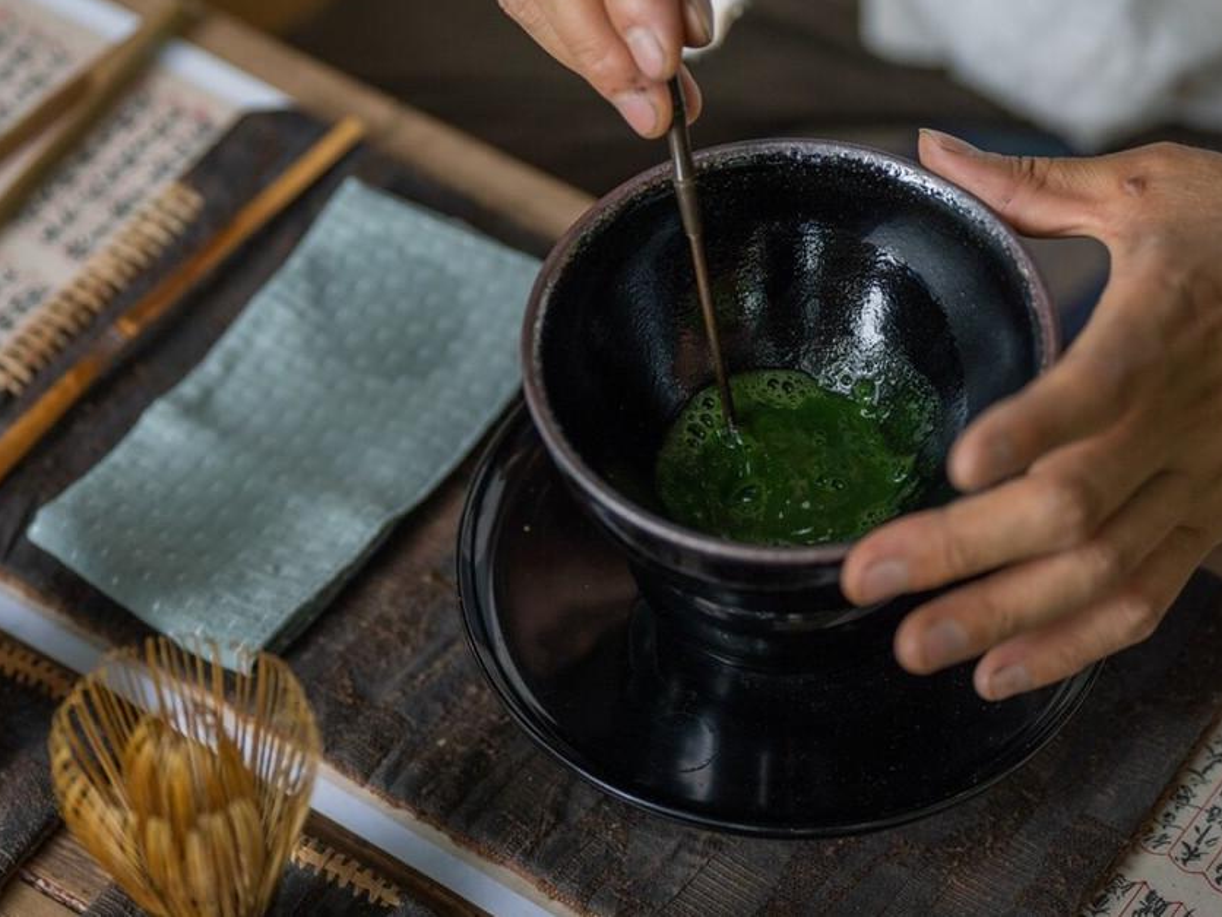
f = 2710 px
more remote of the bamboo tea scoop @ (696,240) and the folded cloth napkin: The folded cloth napkin
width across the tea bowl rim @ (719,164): 111 mm
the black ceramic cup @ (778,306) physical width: 118 mm
